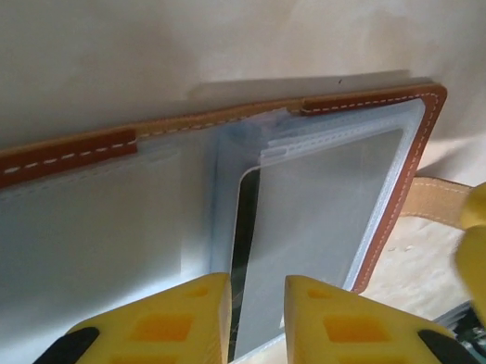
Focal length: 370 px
Input: Would moving the gripper 100 mm in its pointing direction leave it still before the strap? (Y/N)
Output: N.
Input: How far do I need to slide sideways to line up with the strap?
Output: 69 mm right to line up with the strap.
